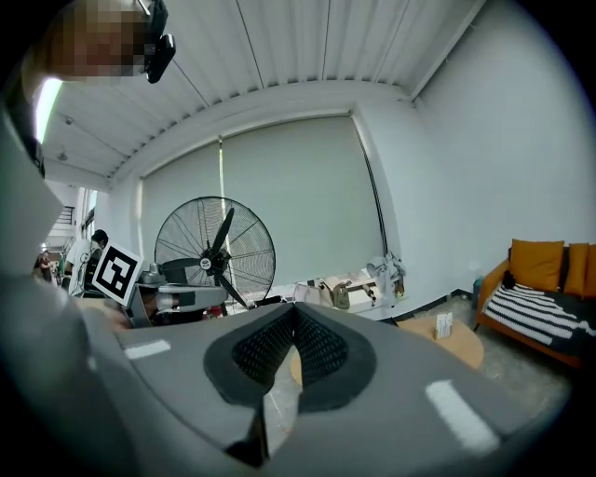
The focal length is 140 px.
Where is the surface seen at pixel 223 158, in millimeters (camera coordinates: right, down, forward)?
(-881, -916, 1500)

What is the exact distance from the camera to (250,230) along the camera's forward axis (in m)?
0.80

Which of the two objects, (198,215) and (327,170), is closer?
(198,215)

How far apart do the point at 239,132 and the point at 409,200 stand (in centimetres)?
209.0

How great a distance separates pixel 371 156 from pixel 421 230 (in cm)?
93.9

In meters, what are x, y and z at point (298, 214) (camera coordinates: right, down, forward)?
(0.027, -0.195, 1.449)

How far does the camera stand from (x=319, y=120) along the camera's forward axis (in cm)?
145.2

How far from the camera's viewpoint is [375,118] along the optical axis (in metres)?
1.19

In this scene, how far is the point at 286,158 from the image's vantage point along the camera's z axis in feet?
4.80

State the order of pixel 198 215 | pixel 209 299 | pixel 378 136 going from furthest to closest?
pixel 378 136 → pixel 198 215 → pixel 209 299

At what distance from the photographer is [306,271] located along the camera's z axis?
143.6cm

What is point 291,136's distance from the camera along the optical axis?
4.805 feet

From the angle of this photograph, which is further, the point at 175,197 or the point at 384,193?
the point at 175,197

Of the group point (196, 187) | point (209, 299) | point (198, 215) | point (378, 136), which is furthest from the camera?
point (196, 187)

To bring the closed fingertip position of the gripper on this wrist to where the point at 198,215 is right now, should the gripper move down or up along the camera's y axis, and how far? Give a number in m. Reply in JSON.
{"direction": "up", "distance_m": 0.158}

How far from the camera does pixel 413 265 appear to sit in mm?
1119

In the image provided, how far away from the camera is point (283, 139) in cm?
146.8

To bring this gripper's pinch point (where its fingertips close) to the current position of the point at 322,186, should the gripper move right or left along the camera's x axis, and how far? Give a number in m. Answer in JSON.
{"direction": "right", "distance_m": 0.292}

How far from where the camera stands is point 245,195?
58.20 inches

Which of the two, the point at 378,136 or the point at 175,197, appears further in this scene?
the point at 175,197

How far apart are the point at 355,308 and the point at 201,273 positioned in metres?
1.25

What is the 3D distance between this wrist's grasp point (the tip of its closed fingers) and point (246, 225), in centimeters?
75.1

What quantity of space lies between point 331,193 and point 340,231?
1.357 ft

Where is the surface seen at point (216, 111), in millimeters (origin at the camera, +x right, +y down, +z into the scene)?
(-911, -1404, 1181)

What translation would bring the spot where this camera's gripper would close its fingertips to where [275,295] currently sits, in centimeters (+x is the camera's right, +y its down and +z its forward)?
(-20.8, 59.6, 127.8)

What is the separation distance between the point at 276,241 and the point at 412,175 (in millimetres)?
1593

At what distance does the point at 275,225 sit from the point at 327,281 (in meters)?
0.81
